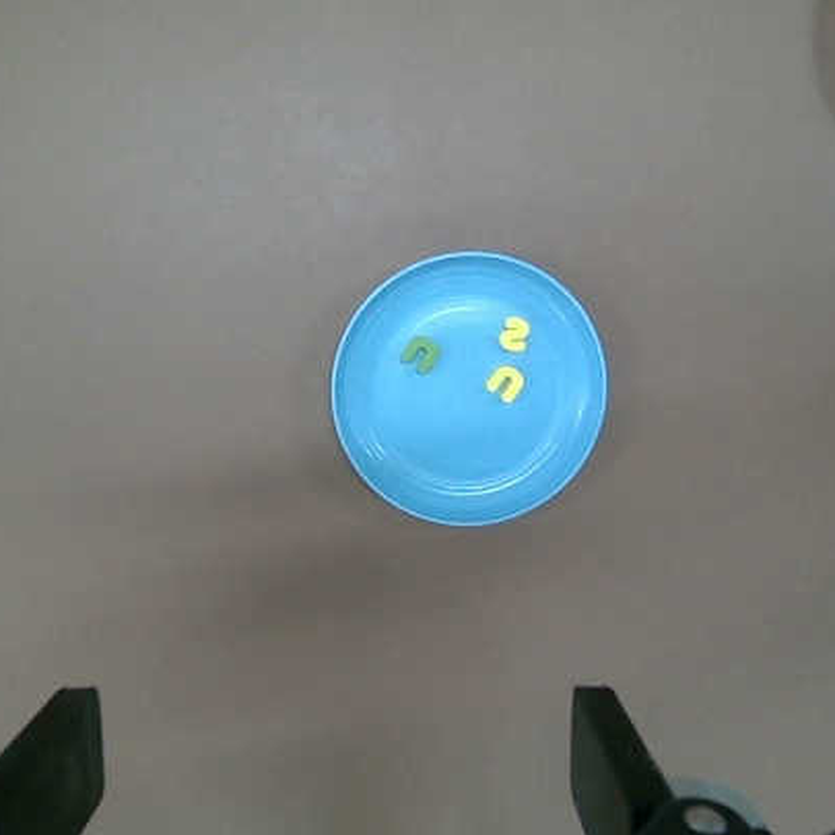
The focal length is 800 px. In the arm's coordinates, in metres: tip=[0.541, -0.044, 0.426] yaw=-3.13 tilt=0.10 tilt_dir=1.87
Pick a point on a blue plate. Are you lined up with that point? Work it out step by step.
Blue plate: pixel (469, 368)
Where the gripper would land: (358, 382)
Gap right in the picture ≈ 0.081 m
Gap up in the picture ≈ 0.008 m
Picture right, in the arm's axes = (cos(yaw), sin(yaw)) = (cos(-3.13), sin(-3.13)) = (-1.000, -0.012)
Picture up, in the arm's axes = (-sin(yaw), cos(yaw)) = (0.012, -1.000)
Move = gap right × picture right + gap up × picture up = 0.081 × (-1.000, -0.012) + 0.008 × (0.012, -1.000) = (-0.081, -0.009) m
New position = tip + move = (0.541, -0.044) + (-0.081, -0.009) = (0.460, -0.053) m
Length of the move = √((-0.081)² + (-0.009)²) = 0.081 m
Lined up (within 0.02 m)? 0.081 ≥ 0.02, so no
